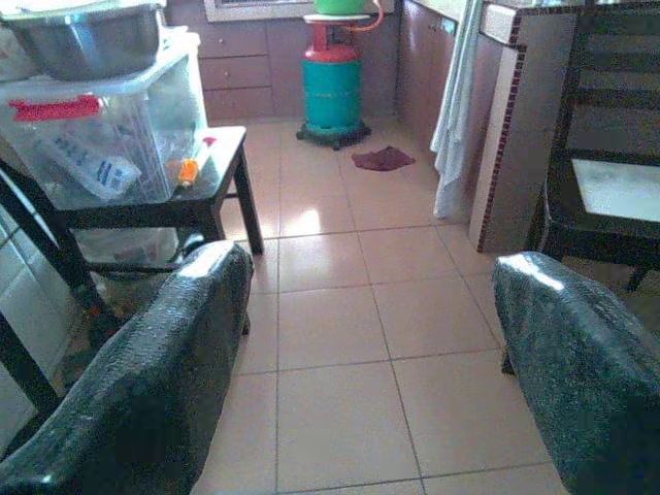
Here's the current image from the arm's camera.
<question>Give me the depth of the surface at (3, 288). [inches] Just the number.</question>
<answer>34.4</answer>
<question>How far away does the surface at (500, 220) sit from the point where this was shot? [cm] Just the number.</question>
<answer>126.2</answer>
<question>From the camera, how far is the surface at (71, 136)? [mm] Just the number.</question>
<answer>748</answer>
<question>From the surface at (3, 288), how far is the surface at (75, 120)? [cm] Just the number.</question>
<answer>42.1</answer>
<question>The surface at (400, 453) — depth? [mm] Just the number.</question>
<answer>831</answer>
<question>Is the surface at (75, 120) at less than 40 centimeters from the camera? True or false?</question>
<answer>false</answer>
